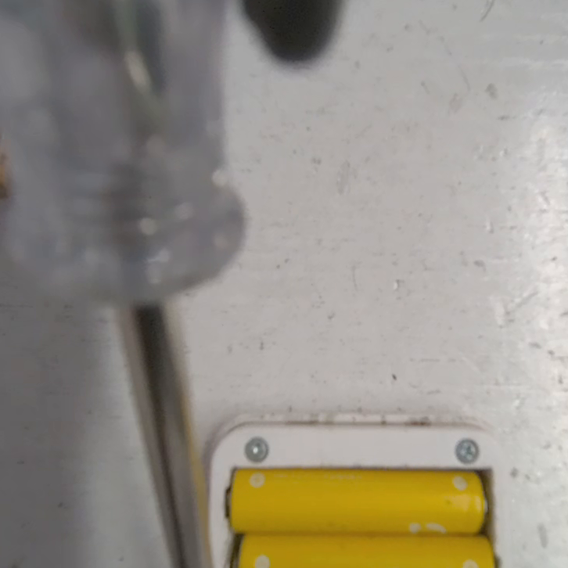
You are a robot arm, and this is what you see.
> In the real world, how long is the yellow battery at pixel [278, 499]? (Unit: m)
approximately 0.042 m
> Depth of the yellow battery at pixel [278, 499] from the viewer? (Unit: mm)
approximately 86 mm
